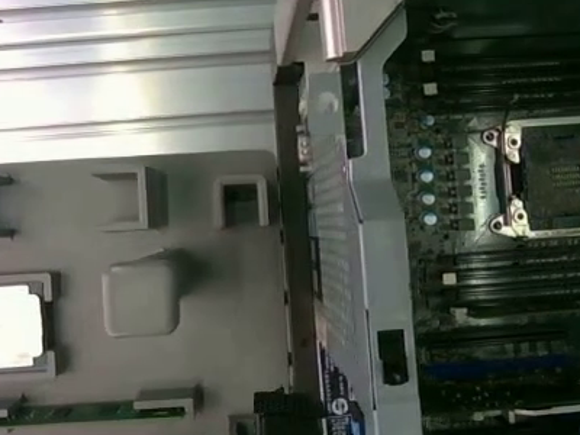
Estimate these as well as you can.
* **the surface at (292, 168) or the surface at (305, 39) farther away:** the surface at (292, 168)
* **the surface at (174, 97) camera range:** 37.0 cm
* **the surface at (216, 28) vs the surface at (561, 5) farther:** the surface at (216, 28)
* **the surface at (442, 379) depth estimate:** 35.2 cm
